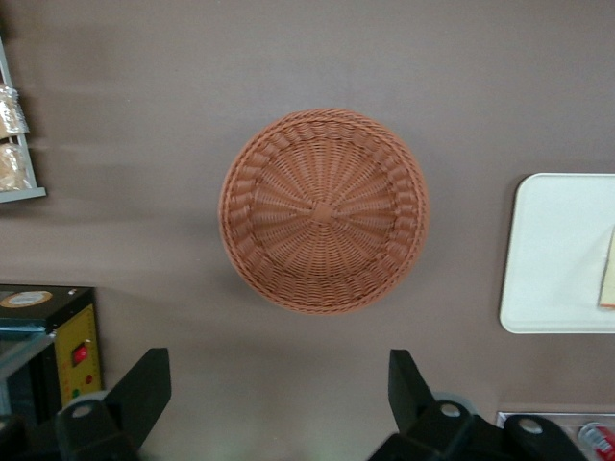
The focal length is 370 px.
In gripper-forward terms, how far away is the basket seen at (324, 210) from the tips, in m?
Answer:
about 0.407 m
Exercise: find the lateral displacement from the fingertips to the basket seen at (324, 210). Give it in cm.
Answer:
3.6 cm to the right
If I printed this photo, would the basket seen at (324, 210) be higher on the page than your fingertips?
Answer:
yes
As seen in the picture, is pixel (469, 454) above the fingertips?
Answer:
no
